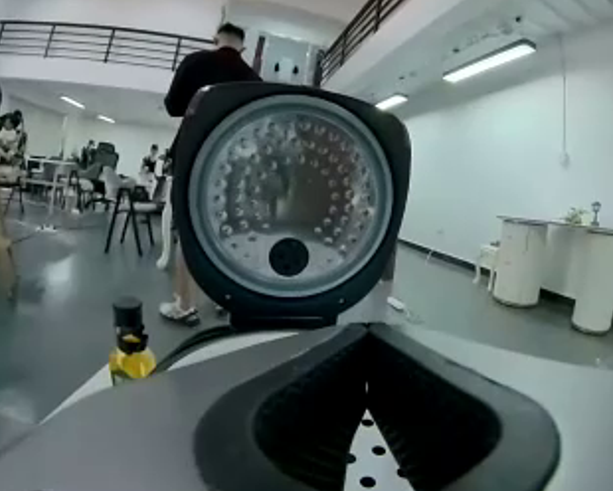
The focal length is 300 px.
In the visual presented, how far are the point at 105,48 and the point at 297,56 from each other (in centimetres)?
455.5

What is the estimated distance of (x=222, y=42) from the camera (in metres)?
1.492

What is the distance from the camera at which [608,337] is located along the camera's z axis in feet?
4.768

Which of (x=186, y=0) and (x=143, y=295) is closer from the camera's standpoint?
(x=143, y=295)

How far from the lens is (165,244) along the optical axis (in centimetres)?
266.6

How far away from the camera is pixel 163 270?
251.0 cm

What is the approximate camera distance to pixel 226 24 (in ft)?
4.887

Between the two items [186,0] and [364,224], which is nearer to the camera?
[364,224]

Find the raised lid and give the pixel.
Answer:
(291, 198)

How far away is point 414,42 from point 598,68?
175.5 centimetres

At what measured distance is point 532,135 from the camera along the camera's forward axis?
2.285m

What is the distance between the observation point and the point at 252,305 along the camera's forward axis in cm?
35.3

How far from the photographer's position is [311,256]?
36.2 cm

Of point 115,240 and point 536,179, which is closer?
point 536,179

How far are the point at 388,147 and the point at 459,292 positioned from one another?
268.2cm

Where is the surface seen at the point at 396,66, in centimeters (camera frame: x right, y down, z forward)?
(103.2, -211.4, 300.7)

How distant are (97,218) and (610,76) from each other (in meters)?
6.300

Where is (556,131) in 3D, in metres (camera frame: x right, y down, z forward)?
(2.290, -0.960, 2.017)
